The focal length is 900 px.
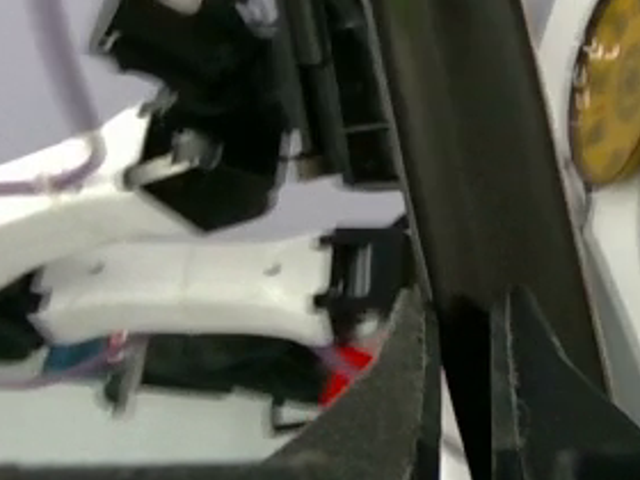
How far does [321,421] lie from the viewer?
0.091 meters

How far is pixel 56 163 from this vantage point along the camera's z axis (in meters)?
0.525

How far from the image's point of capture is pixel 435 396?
0.096m

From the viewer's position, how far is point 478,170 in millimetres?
159

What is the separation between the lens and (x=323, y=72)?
337 mm

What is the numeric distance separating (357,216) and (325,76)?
2.091 ft

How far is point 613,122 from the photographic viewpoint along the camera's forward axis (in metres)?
0.575

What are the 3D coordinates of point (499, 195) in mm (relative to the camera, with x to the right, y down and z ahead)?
(33, -8, 164)

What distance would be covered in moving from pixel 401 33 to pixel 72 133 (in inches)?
31.68

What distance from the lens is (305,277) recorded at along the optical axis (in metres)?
0.610

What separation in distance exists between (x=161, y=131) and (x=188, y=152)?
0.097 ft

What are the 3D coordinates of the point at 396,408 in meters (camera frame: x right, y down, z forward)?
(0.008, 0.017, 0.092)

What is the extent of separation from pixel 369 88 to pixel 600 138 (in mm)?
309

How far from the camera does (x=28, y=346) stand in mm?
632

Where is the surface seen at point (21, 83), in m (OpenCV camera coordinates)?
(-0.272, -0.147, 0.878)

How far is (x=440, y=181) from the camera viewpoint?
139 mm

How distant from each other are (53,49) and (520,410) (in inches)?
31.68

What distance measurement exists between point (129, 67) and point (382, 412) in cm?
34.2
